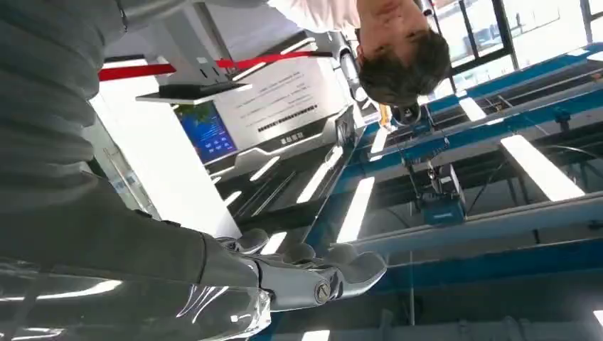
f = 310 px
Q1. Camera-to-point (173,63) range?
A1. 1.38 m.

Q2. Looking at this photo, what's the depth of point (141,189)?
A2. 3.24 m.

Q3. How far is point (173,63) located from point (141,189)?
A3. 2.27 m.

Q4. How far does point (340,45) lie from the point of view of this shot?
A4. 1.95 m.

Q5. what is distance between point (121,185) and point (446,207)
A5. 3.18 m.

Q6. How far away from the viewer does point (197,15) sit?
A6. 1.90 m.

